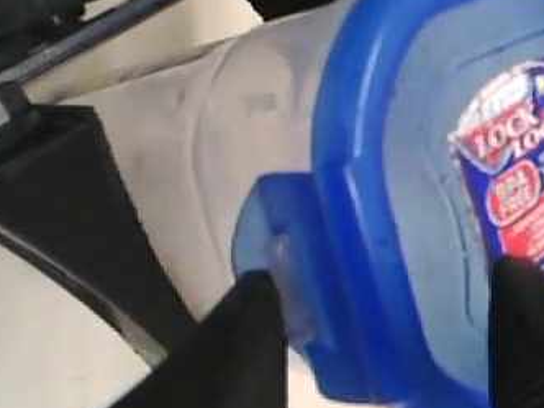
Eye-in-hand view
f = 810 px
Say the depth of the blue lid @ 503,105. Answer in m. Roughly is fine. 0.12m
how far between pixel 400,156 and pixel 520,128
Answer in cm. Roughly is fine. 2cm
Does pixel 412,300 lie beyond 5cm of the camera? Yes
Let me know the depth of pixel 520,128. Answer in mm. 121mm
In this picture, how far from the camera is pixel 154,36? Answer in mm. 270mm
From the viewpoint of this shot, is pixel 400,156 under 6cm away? No
